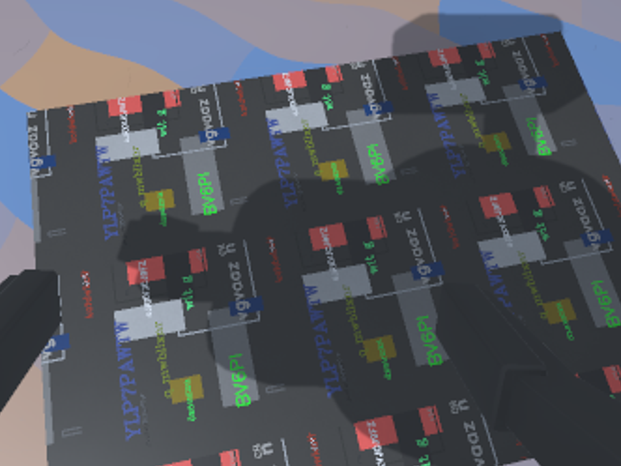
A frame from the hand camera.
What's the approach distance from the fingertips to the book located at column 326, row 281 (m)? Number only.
0.033

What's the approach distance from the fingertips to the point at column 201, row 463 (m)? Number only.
0.006

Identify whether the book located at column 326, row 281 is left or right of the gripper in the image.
right

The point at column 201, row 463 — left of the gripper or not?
Yes.

